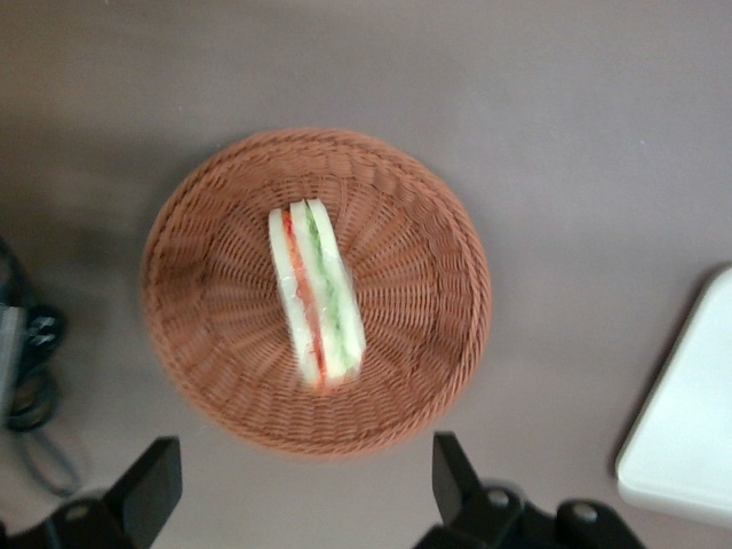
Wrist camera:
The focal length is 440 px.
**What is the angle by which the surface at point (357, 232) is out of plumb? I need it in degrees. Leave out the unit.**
81

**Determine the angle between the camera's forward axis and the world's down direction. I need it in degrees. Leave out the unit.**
16

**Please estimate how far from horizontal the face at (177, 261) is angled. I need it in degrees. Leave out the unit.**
59

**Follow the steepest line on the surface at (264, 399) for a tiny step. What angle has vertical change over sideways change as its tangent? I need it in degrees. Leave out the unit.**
54

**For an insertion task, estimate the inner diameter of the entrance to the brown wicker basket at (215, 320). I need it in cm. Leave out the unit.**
27.2

